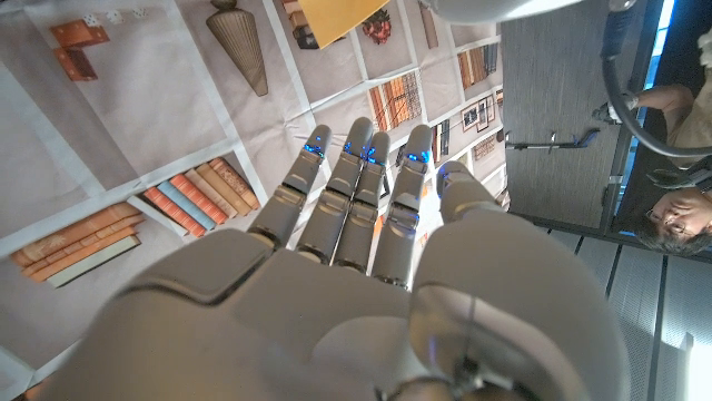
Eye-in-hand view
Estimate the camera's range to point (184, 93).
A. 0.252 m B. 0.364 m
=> B. 0.364 m
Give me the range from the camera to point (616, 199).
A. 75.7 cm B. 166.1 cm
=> B. 166.1 cm
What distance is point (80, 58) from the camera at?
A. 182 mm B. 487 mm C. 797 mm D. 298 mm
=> D. 298 mm
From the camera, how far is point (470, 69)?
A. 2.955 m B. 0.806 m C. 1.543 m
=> B. 0.806 m
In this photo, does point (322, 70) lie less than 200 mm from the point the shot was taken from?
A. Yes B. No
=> B. No
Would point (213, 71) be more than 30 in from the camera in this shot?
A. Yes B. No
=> B. No
